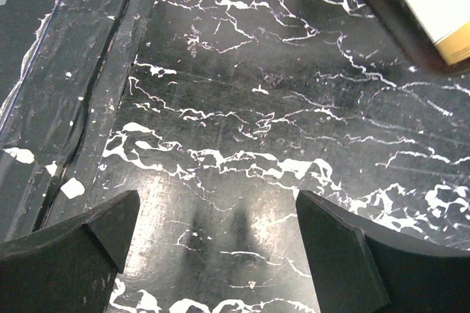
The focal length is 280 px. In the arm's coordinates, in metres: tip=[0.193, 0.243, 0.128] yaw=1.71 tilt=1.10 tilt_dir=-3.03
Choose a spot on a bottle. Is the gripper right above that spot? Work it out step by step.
Bottle: at (442, 30)
Where the gripper would land: (210, 207)
Gap right in the image ~ 0.161 m
Gap up in the image ~ 0.117 m
Image right, in the arm's axes = (cos(yaw), sin(yaw)) = (cos(1.71), sin(1.71)) = (-0.139, 0.990)
Image up, in the arm's axes = (-sin(yaw), cos(yaw)) = (-0.990, -0.139)
Move = gap right * image right + gap up * image up = 0.161 * (-0.139, 0.990) + 0.117 * (-0.990, -0.139) = (-0.138, 0.143) m
New position = tip + move = (0.193, 0.243) + (-0.138, 0.143) = (0.055, 0.386) m
Distance to move = sqrt((-0.138)**2 + 0.143**2) = 0.199 m
Lined up (within 0.02 m)? 0.199 >= 0.02, so no
